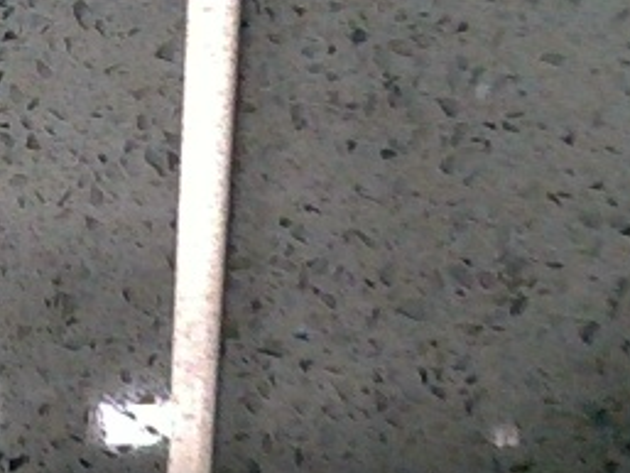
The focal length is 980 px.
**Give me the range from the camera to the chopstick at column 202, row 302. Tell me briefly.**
Roughly 130mm.

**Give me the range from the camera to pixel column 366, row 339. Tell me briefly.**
Roughly 134mm.

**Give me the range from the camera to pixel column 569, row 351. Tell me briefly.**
Roughly 136mm.

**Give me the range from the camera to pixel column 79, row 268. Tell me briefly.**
Roughly 132mm.

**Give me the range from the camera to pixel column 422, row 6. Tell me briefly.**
Roughly 133mm.

